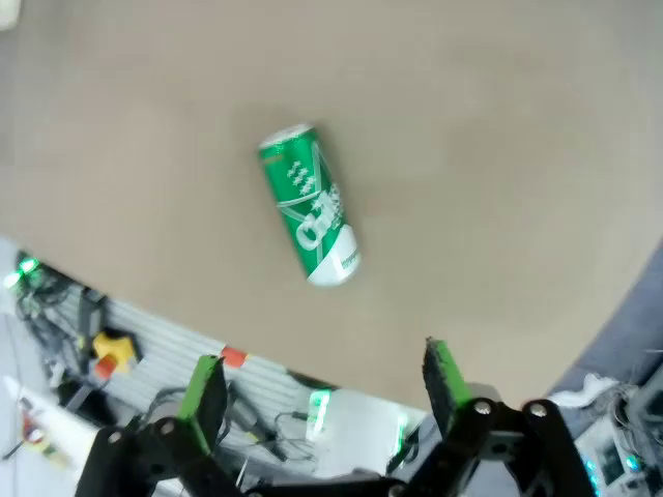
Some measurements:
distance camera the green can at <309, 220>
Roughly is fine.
Roughly 29 centimetres from the viewpoint.

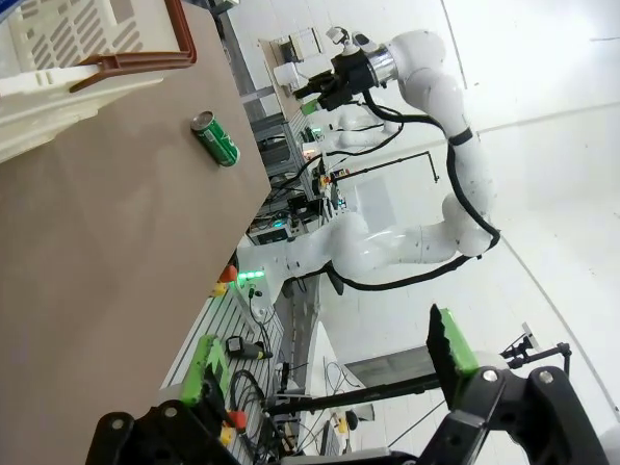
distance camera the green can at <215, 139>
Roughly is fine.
Roughly 74 centimetres from the viewpoint.

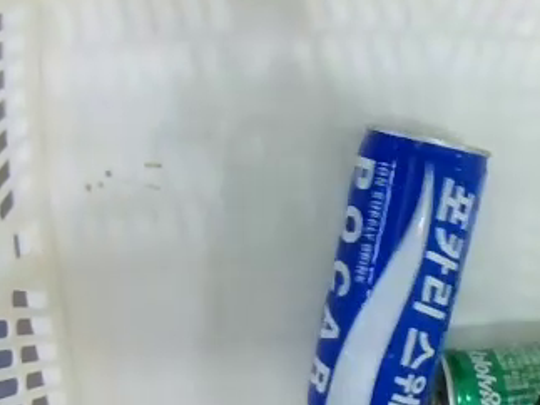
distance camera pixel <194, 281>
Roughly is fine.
Roughly 27 centimetres from the viewpoint.

